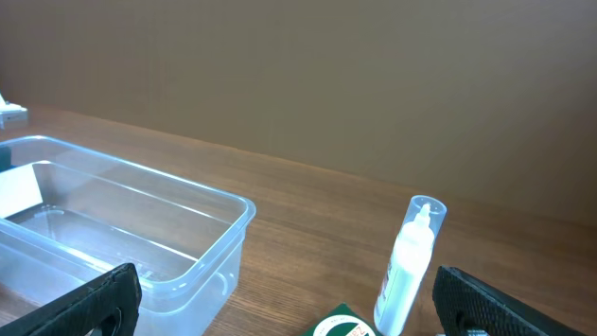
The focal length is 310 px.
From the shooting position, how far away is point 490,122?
0.528 meters

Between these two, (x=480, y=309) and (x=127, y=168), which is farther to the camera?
(x=127, y=168)

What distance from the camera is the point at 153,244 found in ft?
1.218

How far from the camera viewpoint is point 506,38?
18.67 inches

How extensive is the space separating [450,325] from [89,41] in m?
0.824

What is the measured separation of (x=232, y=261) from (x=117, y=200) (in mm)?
190

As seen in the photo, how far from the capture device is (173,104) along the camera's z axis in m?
0.669

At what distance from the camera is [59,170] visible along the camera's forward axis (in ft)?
1.280

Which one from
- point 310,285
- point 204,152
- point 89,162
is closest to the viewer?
point 310,285

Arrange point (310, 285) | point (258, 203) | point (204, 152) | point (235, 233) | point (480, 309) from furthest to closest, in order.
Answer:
point (204, 152) → point (258, 203) → point (310, 285) → point (235, 233) → point (480, 309)

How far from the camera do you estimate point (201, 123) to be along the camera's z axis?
67.1 centimetres

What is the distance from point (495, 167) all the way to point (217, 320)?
0.530m

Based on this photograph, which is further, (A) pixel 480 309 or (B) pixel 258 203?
(B) pixel 258 203

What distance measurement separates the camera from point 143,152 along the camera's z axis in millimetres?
597

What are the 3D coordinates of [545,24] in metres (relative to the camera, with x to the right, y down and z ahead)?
(0.367, -0.214, 0.456)

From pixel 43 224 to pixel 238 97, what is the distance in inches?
15.07

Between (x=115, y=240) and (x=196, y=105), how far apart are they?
0.365 metres

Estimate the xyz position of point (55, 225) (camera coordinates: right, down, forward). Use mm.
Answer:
(-305, 72, 378)

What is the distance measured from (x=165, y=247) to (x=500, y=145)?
1.838 ft

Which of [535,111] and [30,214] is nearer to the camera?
[30,214]

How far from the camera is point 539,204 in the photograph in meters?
0.564

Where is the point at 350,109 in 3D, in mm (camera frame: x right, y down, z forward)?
(97, -111, 579)

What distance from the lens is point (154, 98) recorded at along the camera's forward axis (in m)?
0.676
